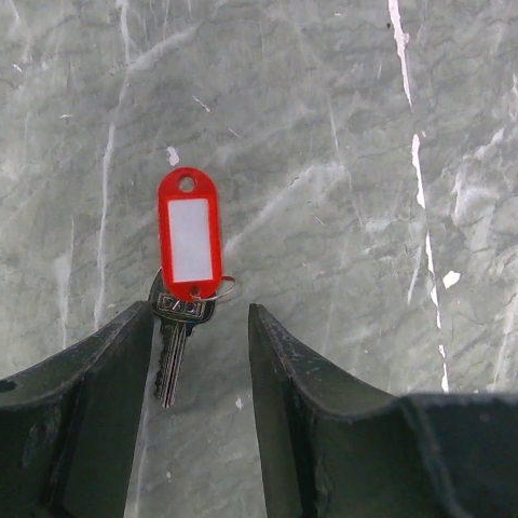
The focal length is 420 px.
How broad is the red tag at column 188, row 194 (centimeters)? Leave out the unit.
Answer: 2.2
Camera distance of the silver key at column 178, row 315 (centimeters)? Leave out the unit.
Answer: 15.6
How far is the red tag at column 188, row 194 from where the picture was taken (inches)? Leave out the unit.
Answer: 6.0
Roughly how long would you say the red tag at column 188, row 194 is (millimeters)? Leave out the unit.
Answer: 48
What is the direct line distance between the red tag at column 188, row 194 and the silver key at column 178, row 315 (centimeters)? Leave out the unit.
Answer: 4.4
